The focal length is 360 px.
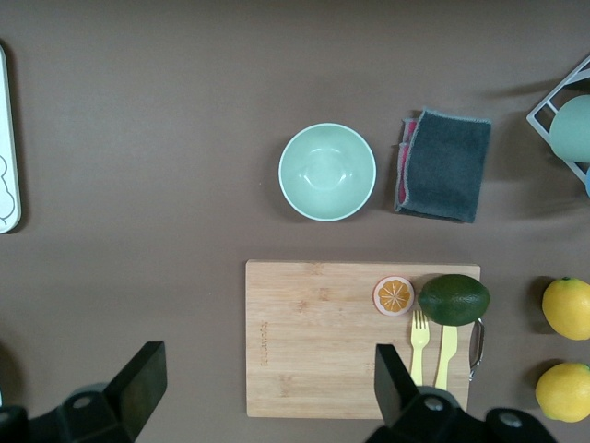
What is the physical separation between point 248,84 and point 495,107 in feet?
1.097

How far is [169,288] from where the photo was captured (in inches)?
20.30

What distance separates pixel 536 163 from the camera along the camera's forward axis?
1.602 ft

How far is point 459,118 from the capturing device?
470mm

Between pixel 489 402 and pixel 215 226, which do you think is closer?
pixel 215 226

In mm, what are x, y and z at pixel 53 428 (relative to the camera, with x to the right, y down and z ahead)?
(-68, 57, 99)

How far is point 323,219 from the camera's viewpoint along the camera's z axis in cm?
44.8

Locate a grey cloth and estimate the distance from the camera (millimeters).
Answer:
[442,165], 471 millimeters

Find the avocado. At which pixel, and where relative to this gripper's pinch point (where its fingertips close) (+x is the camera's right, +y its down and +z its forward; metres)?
(454,299), offset (0.207, 0.036, 0.280)

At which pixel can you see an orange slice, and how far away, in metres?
(394, 295), 0.498 metres

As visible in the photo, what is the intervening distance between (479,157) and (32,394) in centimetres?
73.8

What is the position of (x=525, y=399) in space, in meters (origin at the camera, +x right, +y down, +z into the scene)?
(0.347, 0.267, 0.536)

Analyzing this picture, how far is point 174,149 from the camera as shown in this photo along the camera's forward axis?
0.488 m

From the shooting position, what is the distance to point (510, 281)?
1.676ft

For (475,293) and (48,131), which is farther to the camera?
(48,131)

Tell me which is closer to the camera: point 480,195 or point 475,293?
point 475,293

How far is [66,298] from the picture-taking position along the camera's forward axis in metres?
0.519

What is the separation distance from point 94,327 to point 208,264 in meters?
0.199

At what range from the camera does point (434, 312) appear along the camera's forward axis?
456 millimetres

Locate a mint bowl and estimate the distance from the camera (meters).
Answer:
[327, 172], 0.478 meters

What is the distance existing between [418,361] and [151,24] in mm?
589
